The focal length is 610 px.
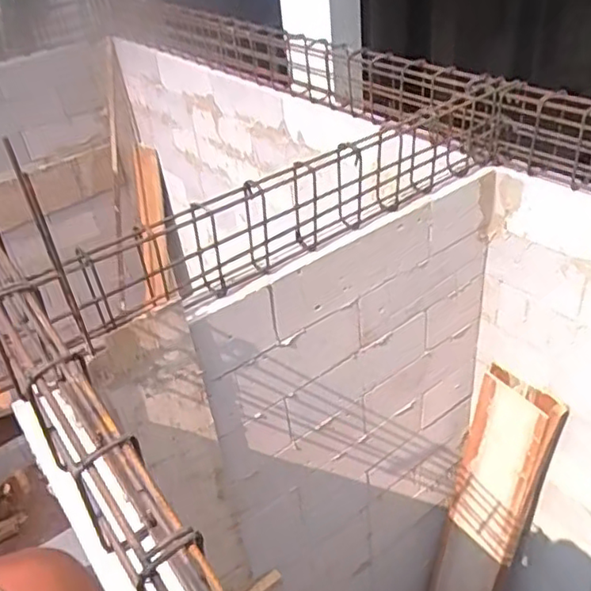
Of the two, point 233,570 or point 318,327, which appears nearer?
point 318,327

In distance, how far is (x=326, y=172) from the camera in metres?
2.858

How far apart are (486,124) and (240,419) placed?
124.9 cm

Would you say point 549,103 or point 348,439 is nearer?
point 549,103

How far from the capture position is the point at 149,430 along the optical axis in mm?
1607

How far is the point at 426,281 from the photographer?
207.1 centimetres

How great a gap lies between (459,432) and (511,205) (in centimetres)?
117.3

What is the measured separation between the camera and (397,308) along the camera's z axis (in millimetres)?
2052

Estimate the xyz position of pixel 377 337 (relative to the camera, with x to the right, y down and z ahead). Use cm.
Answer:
(27.6, 14.3, 207.0)

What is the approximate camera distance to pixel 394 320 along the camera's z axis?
2086 millimetres

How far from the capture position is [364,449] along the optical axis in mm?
2376

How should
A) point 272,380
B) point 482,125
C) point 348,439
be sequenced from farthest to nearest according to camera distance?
point 348,439, point 482,125, point 272,380

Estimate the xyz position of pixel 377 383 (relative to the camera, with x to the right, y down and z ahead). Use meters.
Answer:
(0.294, 0.317, 2.203)

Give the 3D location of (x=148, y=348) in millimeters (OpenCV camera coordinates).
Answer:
(-358, 130, 1498)

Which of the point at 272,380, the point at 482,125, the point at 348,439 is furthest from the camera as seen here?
the point at 348,439

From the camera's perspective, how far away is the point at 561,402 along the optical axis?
233.0cm

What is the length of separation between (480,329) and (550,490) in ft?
2.599

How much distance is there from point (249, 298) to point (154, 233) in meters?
0.324

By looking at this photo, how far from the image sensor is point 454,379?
259.6 cm

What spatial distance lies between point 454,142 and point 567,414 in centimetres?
111.6

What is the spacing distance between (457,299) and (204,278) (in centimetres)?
109.8

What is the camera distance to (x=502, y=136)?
2.086m

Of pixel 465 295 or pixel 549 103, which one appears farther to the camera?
pixel 465 295
